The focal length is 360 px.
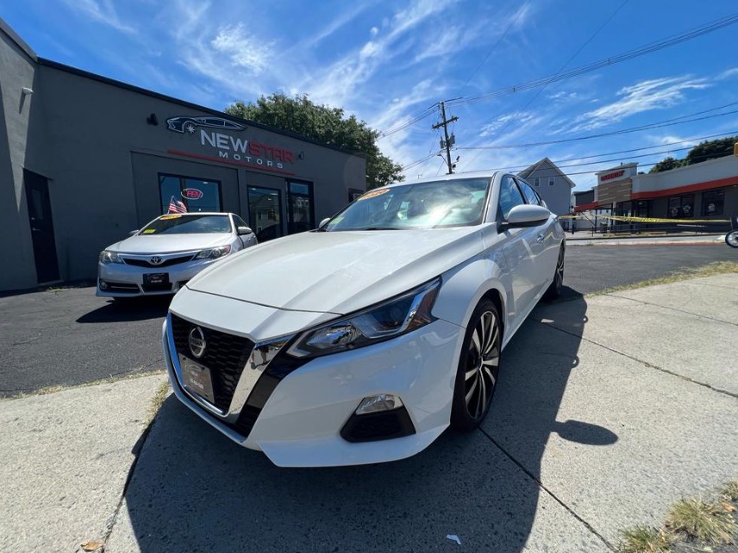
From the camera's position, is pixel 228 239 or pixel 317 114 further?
pixel 317 114

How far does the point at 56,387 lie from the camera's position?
2.65 meters

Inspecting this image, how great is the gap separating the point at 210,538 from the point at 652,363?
10.4ft

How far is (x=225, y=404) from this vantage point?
1.56 meters

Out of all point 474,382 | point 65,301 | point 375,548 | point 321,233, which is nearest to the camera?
point 375,548

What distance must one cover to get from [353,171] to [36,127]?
37.2 ft

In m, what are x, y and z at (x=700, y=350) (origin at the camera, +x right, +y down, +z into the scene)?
(2.76, 0.61, 3.06)

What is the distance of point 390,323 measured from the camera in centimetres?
148

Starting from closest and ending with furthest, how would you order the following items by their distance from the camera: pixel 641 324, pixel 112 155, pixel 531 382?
pixel 531 382 → pixel 641 324 → pixel 112 155

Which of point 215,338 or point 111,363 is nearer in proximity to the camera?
point 215,338

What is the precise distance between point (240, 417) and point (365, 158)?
1740 cm

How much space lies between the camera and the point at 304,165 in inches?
569

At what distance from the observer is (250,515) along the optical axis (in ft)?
4.83

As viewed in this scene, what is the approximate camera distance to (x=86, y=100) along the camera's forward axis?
873 centimetres

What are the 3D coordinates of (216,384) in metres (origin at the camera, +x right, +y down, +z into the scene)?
(-0.68, 0.48, 1.59)

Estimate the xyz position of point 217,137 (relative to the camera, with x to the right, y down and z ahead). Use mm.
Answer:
(-4790, -4404, 11346)

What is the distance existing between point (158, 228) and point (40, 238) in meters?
4.25

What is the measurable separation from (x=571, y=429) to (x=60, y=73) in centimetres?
1188

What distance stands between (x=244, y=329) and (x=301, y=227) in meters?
13.8

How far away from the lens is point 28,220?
24.1 ft

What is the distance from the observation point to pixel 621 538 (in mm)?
1347

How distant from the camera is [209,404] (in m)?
1.64

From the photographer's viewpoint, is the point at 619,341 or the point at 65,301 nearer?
the point at 619,341
